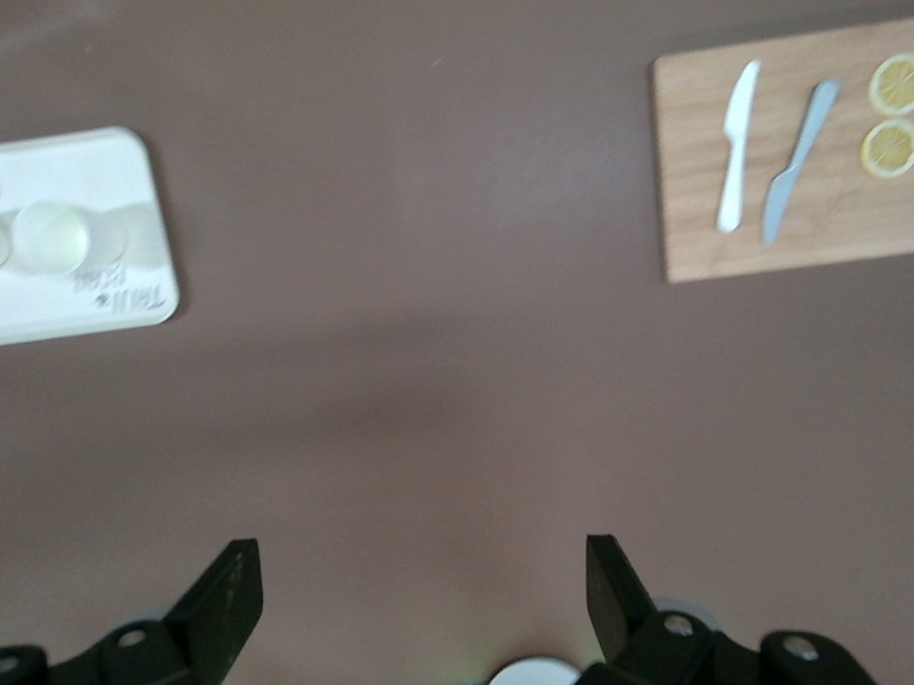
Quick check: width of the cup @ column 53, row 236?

3.1 inches

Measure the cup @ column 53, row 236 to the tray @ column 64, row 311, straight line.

4.5 inches

